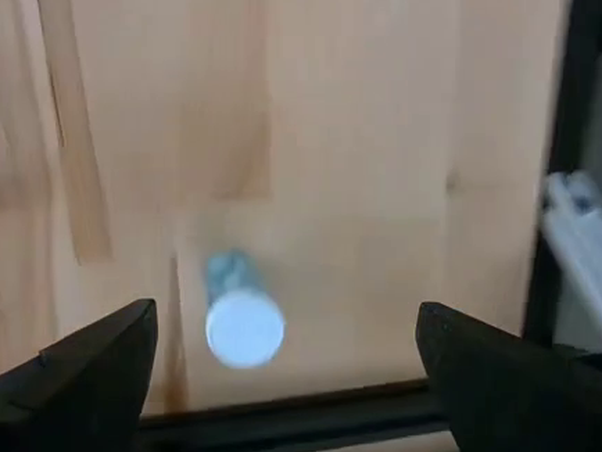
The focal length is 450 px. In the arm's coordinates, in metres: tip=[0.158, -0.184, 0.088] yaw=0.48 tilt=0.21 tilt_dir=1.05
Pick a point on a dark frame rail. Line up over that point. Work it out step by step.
Dark frame rail: at (365, 416)
Going straight down, the gripper lands at: (238, 233)
Error right in the image ≈ 0.063 m
Error up in the image ≈ -0.098 m
Image right, in the arm's axes = (cos(yaw), sin(yaw)) = (cos(0.48), sin(0.48)) = (0.887, 0.462)
Image up, in the arm's axes = (-sin(yaw), cos(yaw)) = (-0.462, 0.887)
Move = error right × image right + error up × image up = 0.063 × (0.887, 0.462) + (-0.098) × (-0.462, 0.887) = (0.101, -0.058) m
Target = tip + move = (0.158, -0.184) + (0.101, -0.058) = (0.259, -0.242) m
Distance to move = √(0.101² + (-0.058)²) = 0.116 m
Lined up before the move (within 0.02 m)? 0.116 ≥ 0.02, so no
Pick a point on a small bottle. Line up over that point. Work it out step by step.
Small bottle: at (242, 314)
Going straight down, the gripper lands at: (238, 233)
Error right in the image ≈ -0.007 m
Error up in the image ≈ -0.014 m
Image right, in the arm's axes = (cos(yaw), sin(yaw)) = (cos(0.48), sin(0.48)) = (0.887, 0.462)
Image up, in the arm's axes = (-sin(yaw), cos(yaw)) = (-0.462, 0.887)
Move = error right × image right + error up × image up = -0.007 × (0.887, 0.462) + (-0.014) × (-0.462, 0.887) = (0.000, -0.016) m
Target = tip + move = (0.158, -0.184) + (0.000, -0.016) = (0.158, -0.200) m
Distance to move = √(0.000² + (-0.016)²) = 0.016 m
Lined up before the move (within 0.02 m)? 0.016 < 0.02, so yes
